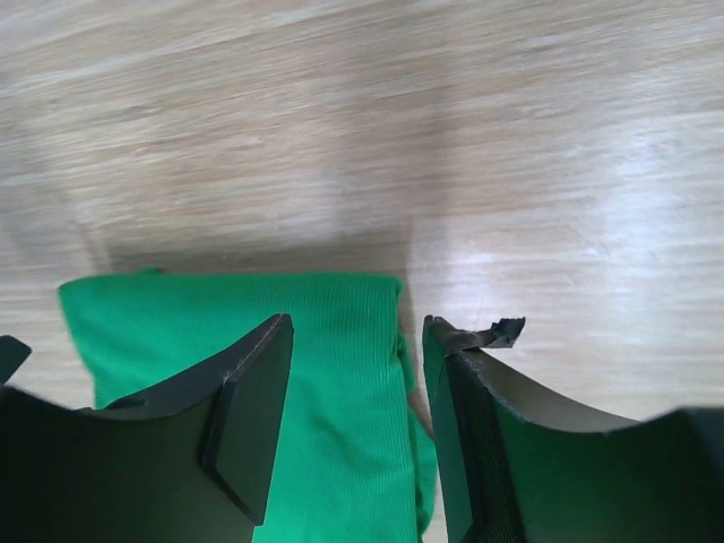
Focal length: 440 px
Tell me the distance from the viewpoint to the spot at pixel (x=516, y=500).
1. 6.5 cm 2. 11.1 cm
1.
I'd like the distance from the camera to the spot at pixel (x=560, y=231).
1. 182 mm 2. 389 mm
1.
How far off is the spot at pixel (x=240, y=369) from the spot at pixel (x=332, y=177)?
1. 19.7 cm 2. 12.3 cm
2.
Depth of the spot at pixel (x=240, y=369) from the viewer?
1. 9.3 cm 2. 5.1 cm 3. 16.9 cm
1.
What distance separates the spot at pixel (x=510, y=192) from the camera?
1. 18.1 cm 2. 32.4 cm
1.
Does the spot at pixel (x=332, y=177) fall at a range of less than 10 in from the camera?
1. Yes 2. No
1.
